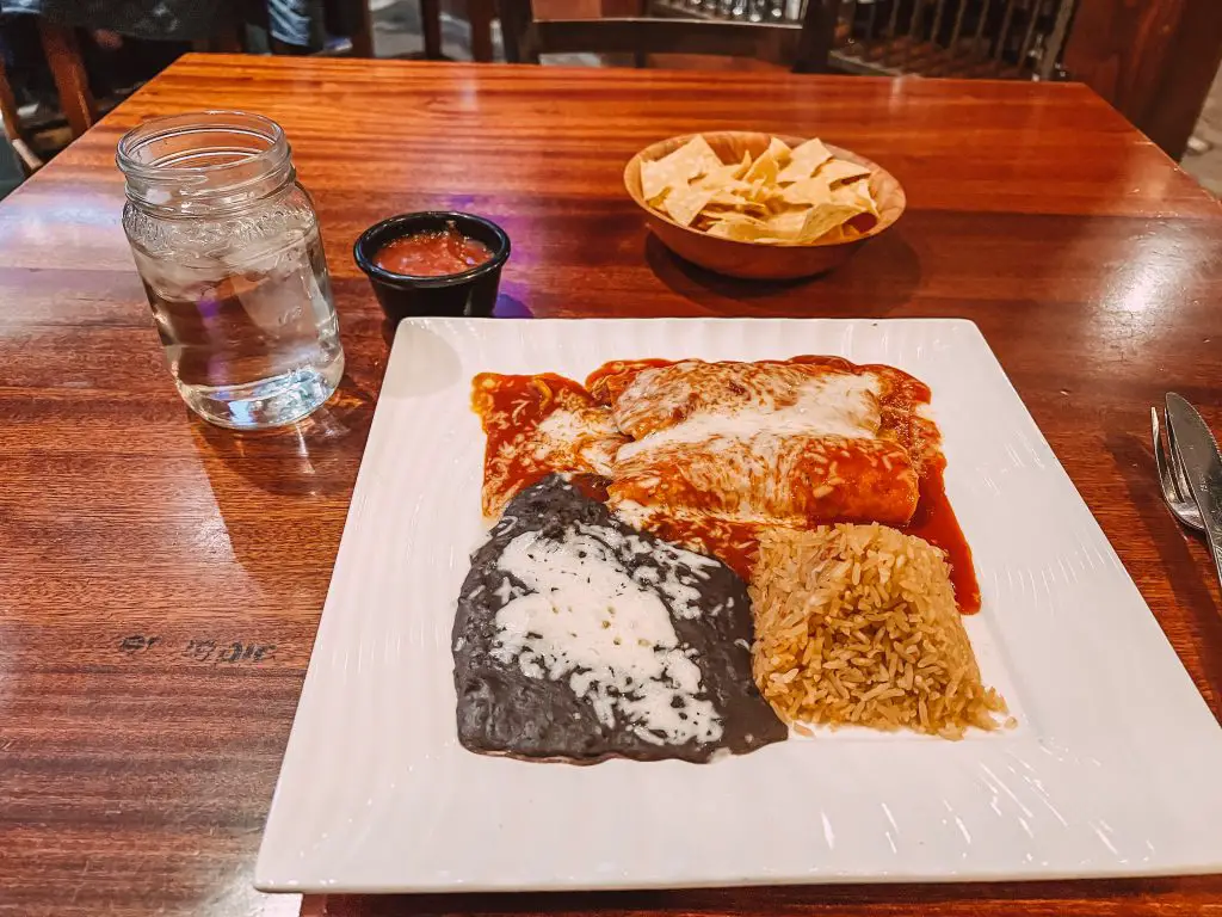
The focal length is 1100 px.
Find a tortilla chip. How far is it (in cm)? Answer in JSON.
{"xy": [677, 167], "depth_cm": 60.3}
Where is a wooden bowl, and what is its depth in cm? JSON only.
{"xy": [760, 251], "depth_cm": 55.4}
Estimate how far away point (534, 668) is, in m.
0.38
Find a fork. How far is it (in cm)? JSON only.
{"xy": [1173, 475], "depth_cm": 47.0}
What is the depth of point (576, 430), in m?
0.48
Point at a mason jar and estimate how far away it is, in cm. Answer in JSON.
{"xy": [232, 265], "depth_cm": 45.1}
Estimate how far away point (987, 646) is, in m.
0.40
